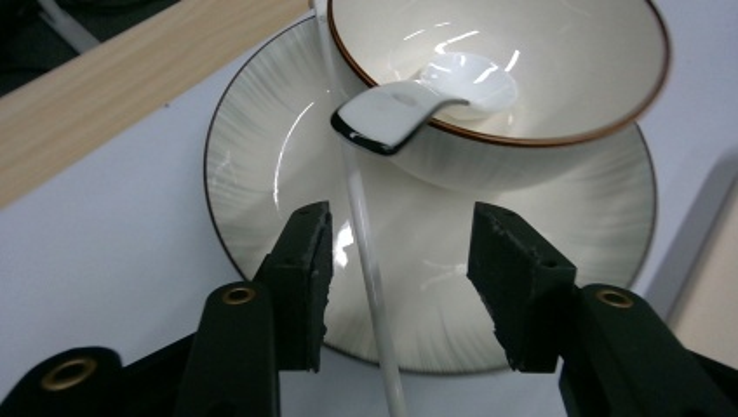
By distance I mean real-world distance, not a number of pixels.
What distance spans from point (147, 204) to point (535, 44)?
0.624 feet

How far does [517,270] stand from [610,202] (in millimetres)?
105

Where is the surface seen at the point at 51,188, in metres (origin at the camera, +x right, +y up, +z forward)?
(-0.148, 0.009, 0.174)

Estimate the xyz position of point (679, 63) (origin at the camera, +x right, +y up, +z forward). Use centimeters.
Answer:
(18.7, 8.8, 22.6)

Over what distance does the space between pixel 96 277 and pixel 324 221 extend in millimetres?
125

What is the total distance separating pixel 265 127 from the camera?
0.569ft

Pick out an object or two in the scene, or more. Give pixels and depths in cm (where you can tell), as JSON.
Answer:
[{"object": "ribbed saucer", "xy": [253, 164], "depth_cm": 16.4}, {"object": "cream bowl", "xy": [564, 52], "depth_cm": 16.0}, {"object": "white spoon", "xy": [436, 94]}]

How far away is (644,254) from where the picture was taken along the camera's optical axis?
13.4 centimetres

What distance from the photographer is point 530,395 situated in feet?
0.468

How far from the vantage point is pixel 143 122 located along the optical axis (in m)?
0.192

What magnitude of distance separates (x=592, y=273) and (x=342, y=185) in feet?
0.352

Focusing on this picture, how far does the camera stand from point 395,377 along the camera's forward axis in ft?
0.439

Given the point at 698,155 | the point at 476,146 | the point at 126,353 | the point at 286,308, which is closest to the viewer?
the point at 286,308

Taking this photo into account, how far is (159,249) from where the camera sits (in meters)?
0.164

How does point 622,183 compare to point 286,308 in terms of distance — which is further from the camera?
point 622,183

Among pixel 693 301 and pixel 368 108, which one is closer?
pixel 368 108

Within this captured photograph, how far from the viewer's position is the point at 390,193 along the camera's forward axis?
0.172 metres

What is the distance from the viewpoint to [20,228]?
0.166 m
